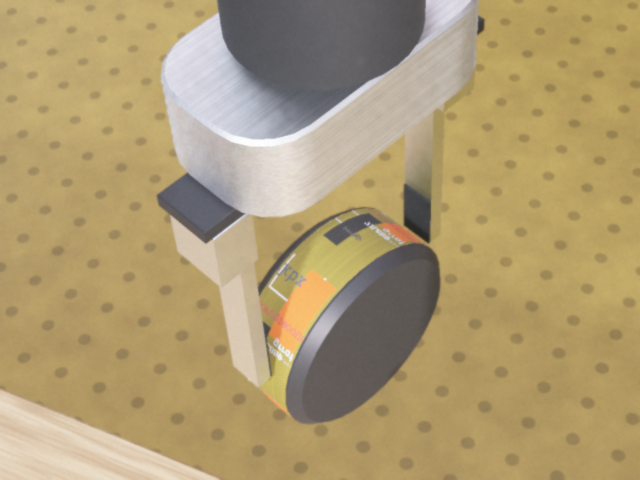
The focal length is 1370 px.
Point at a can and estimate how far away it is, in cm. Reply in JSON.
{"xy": [344, 312], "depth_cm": 49.9}
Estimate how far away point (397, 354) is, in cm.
55.6
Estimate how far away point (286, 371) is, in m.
0.506
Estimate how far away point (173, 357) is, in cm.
161.4
